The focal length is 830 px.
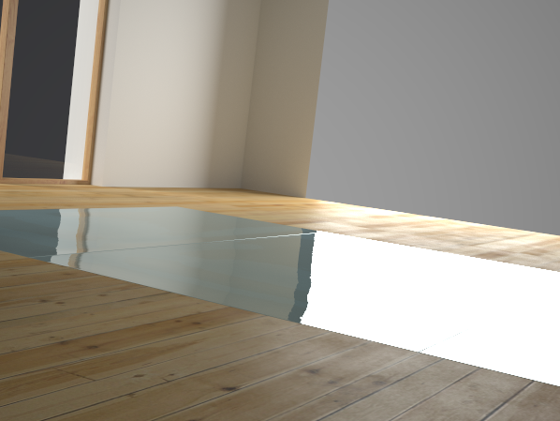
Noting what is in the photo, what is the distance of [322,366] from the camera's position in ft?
6.38

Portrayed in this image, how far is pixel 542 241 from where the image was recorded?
243 inches

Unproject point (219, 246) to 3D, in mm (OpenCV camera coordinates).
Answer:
(-278, 163, 3806)

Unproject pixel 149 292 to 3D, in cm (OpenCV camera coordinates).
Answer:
(-40, 25, 255)

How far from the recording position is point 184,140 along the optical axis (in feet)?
24.3

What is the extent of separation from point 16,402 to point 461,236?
467cm

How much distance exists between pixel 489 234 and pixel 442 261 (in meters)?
2.07

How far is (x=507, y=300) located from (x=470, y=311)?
41 centimetres

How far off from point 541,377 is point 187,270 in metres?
1.36

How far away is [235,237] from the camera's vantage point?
13.8ft

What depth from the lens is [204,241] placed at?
12.8ft

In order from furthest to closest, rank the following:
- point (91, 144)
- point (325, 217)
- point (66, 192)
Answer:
point (91, 144) > point (325, 217) > point (66, 192)

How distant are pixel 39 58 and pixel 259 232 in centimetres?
245

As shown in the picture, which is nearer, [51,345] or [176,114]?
[51,345]

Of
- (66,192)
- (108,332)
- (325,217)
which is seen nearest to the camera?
(108,332)

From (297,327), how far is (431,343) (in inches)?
14.5

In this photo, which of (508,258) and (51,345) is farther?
(508,258)

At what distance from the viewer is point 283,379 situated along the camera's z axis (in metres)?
1.80

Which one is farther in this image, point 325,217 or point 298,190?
point 298,190

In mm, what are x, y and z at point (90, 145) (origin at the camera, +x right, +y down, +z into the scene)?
(-1513, -516, 6522)

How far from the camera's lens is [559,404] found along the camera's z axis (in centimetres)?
189

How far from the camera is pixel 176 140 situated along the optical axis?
7295 millimetres

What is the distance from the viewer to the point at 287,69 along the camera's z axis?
26.5ft
